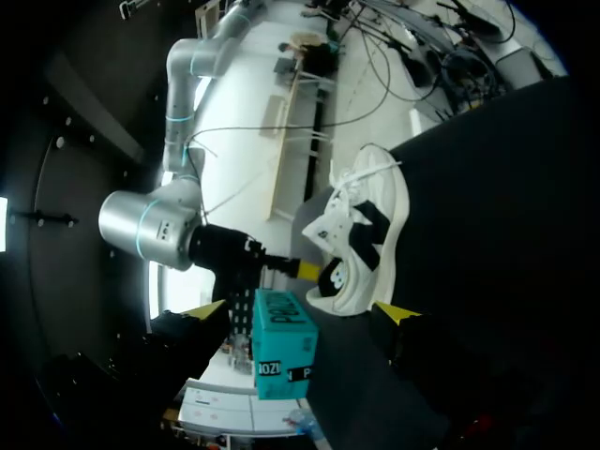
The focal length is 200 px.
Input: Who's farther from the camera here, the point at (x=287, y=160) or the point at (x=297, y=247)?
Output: point at (x=287, y=160)
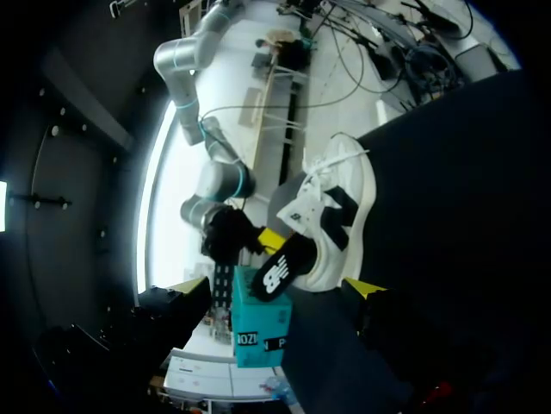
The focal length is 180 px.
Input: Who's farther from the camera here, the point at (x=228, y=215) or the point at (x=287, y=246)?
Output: point at (x=228, y=215)
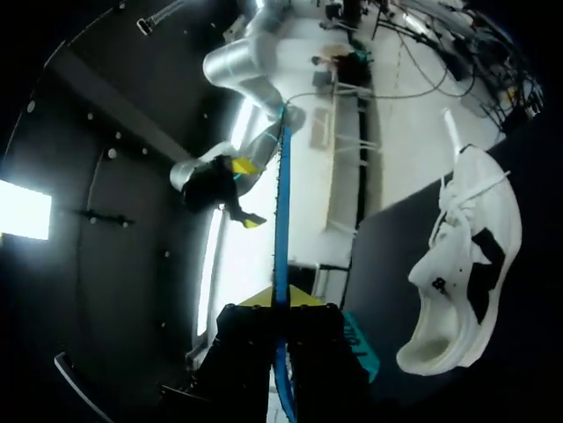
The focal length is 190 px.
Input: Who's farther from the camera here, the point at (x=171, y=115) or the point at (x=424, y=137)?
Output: point at (x=171, y=115)
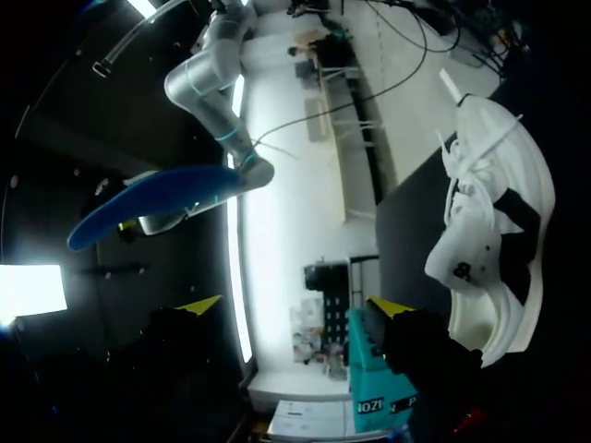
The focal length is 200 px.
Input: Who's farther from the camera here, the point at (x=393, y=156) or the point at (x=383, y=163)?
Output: point at (x=383, y=163)
